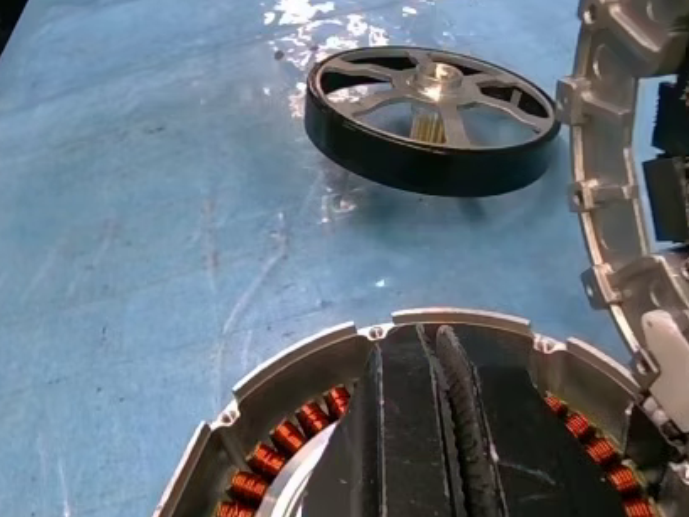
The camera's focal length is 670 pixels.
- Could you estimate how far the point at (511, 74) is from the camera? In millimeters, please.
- Close to 238 millimeters.
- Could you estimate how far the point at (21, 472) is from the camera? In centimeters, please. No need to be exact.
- About 18 centimeters.
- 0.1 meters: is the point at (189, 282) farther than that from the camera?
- yes
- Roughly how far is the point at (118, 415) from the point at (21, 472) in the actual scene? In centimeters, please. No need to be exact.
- roughly 3 centimeters
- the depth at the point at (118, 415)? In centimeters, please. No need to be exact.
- About 19 centimeters from the camera.
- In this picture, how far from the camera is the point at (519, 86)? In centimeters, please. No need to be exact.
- Looks like 23 centimeters.
